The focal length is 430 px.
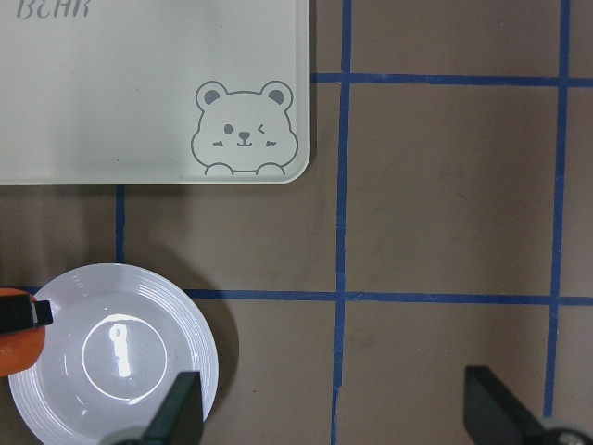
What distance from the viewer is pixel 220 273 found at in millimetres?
478

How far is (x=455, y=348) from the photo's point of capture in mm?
481

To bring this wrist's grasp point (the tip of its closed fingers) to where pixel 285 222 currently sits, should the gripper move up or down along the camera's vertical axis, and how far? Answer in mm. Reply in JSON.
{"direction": "up", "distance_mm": 57}

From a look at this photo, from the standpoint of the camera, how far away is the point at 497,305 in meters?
0.478

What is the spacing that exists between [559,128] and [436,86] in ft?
0.463

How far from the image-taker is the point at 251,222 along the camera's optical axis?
1.555ft

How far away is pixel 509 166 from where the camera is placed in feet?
1.539

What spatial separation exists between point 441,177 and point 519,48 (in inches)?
6.32

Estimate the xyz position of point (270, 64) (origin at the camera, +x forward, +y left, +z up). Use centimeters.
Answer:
(46.3, 3.0, 17.0)

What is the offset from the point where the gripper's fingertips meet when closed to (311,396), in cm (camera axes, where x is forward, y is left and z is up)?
(32.5, -0.3, -13.8)

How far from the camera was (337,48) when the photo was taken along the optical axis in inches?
18.22

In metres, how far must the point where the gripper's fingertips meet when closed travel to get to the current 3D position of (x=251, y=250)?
0.323

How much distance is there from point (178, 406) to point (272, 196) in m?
0.360

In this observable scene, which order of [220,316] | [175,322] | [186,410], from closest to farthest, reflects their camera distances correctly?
[186,410] < [175,322] < [220,316]

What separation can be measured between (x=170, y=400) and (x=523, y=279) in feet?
1.486

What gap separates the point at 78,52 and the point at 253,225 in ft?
0.870

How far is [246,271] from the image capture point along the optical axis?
477 millimetres

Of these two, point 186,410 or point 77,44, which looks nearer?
point 186,410

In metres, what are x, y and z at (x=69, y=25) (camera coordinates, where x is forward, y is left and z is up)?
(0.461, 0.246, 0.212)

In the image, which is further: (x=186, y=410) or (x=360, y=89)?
(x=360, y=89)

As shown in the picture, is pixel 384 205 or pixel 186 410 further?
pixel 384 205

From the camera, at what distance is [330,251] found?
1.560 ft

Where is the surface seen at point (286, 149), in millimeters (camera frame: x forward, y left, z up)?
(467, 13, 79)

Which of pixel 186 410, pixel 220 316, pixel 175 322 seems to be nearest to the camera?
pixel 186 410

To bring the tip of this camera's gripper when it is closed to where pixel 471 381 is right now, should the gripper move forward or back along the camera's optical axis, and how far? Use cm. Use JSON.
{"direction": "back", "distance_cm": 1.9}

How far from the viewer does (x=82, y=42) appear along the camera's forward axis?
1.517ft

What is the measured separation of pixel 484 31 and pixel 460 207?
0.189 metres
